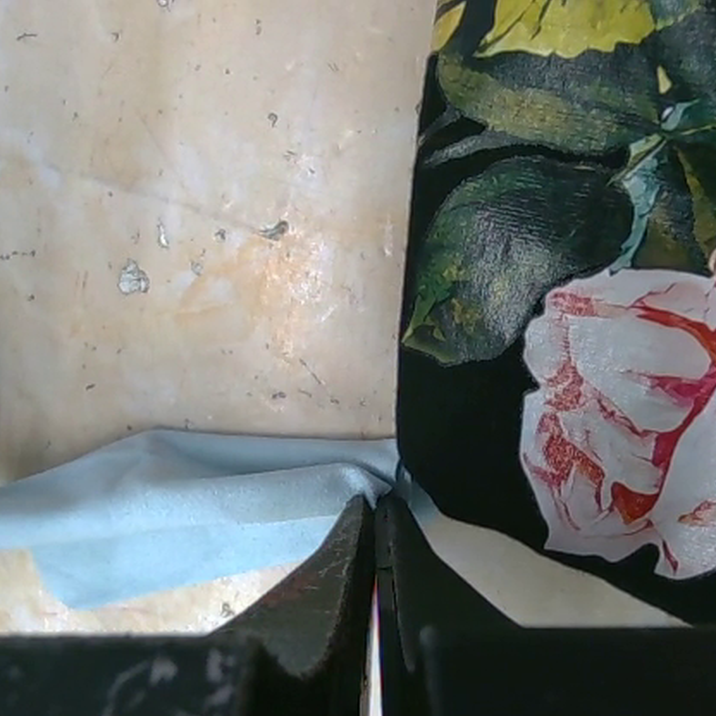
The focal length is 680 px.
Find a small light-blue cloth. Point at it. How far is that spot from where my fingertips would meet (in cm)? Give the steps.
Where the fingertips would meet: pixel (380, 508), depth ≈ 14.9 cm
Small light-blue cloth: pixel (162, 510), depth ≈ 16.7 cm
Forward = object depth − fingertip depth = 16.7 − 14.9 = 1.8 cm
Right of the fingertips ≈ -5.5 cm
Down from the fingertips ≈ 0.3 cm
Distance = √(forward² + right² + down²) = √(1.8² + (-5.5)² + 0.3²) = 5.8 cm
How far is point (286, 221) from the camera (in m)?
0.146
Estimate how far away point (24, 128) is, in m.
0.166
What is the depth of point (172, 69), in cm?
14.7
